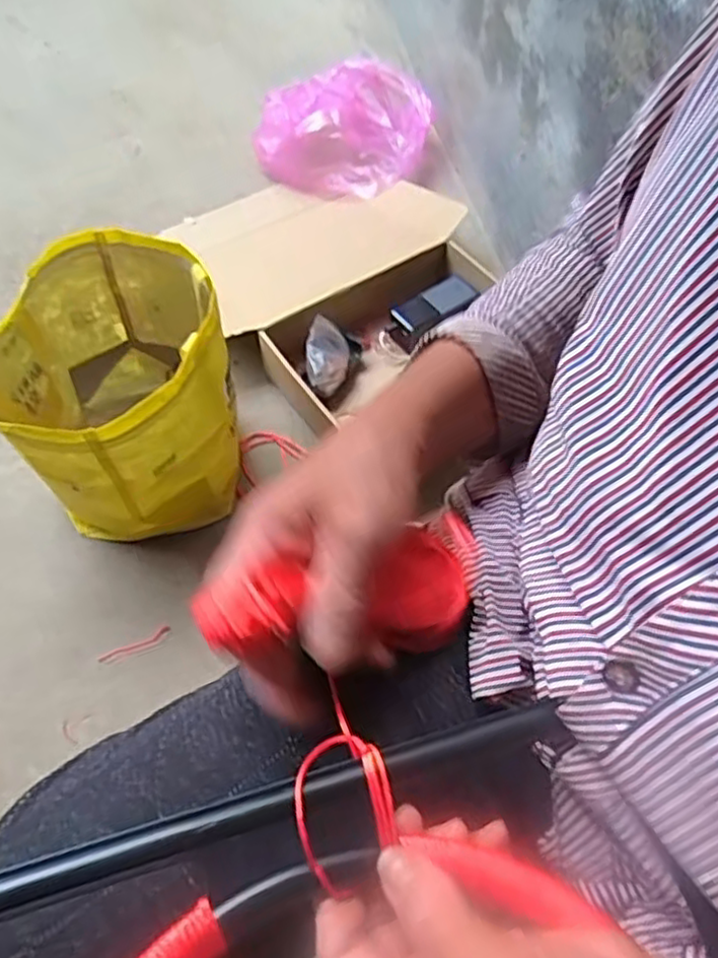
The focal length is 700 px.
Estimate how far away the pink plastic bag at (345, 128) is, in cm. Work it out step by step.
Opposite edges: (255, 130), (432, 130)
Real size ≈ 28.1 cm
Size in pixels = 432 - 255 = 177 px
Depth = focal length * real size / size in pixels = 700 * 28.1 / 177 = 111.1 cm
